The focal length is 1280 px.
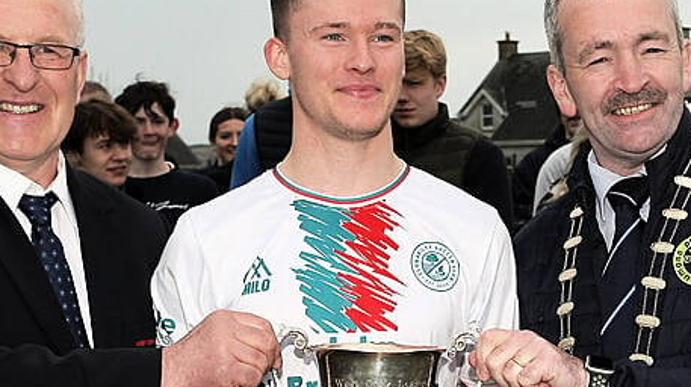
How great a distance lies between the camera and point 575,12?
4000 millimetres

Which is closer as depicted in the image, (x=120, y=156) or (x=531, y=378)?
(x=531, y=378)

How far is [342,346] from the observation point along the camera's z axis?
318 centimetres

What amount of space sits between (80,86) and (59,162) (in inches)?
10.3

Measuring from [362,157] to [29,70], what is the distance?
1.06 meters

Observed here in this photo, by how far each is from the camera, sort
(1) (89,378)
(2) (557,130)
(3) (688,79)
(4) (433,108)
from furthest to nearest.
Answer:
(2) (557,130)
(4) (433,108)
(3) (688,79)
(1) (89,378)

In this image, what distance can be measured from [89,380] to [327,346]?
2.24 ft

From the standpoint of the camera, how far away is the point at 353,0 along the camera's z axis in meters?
3.86

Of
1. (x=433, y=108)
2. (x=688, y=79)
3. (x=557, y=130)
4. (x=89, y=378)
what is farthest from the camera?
(x=557, y=130)

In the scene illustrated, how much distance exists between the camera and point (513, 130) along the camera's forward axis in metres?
62.6

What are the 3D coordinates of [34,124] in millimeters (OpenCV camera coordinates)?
(-963, -213, 3947)

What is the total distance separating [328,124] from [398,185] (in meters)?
0.29

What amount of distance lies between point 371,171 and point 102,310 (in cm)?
92

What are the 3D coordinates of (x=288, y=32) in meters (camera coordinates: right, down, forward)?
(-0.18, -0.50, 3.98)

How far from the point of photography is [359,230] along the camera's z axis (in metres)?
3.79

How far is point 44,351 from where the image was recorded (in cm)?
344

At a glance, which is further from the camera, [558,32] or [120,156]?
[120,156]

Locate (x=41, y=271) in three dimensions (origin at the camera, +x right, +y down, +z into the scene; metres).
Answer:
(-0.89, 0.23, 3.72)

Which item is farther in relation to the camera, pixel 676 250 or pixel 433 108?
pixel 433 108

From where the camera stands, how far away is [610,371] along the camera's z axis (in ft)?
11.5

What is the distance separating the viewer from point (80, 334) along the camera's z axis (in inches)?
150

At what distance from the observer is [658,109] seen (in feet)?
12.8

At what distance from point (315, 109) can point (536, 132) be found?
5876 cm
